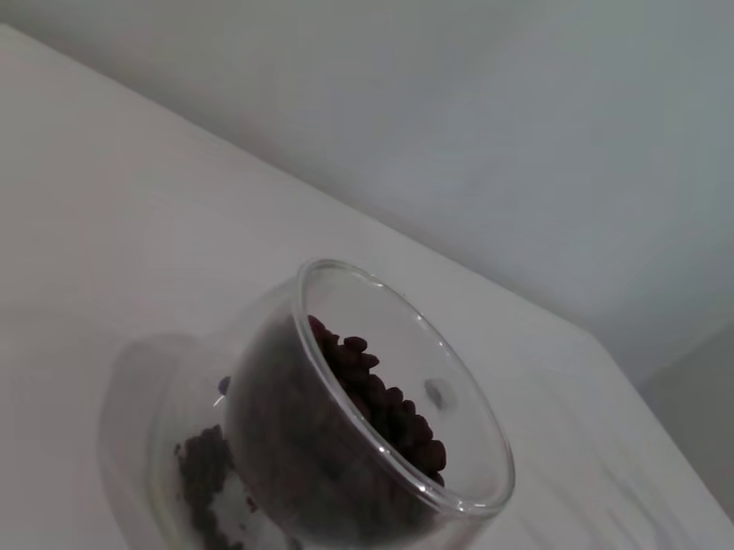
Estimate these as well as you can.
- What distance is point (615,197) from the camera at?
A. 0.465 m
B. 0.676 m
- B. 0.676 m
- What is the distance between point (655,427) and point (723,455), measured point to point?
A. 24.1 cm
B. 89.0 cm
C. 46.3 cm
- A. 24.1 cm
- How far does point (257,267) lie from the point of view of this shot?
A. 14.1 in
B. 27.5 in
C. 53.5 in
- A. 14.1 in
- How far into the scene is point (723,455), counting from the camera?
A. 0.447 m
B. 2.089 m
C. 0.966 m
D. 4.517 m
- C. 0.966 m
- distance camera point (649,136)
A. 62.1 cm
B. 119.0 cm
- A. 62.1 cm
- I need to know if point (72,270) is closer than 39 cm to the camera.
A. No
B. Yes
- B. Yes
